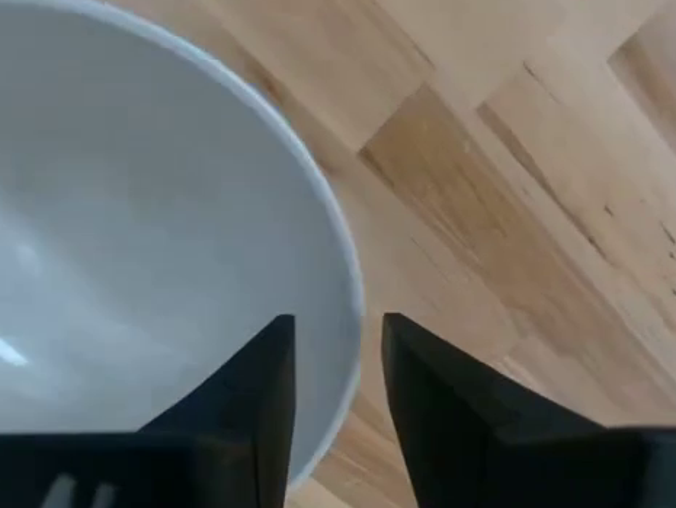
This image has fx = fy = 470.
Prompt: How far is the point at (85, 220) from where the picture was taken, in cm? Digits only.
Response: 16

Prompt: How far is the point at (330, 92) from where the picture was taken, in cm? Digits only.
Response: 19

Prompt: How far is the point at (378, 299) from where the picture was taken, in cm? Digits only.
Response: 22

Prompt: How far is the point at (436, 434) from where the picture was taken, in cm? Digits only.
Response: 8

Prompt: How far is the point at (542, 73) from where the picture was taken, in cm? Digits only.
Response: 19

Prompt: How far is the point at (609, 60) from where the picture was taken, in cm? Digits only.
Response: 19

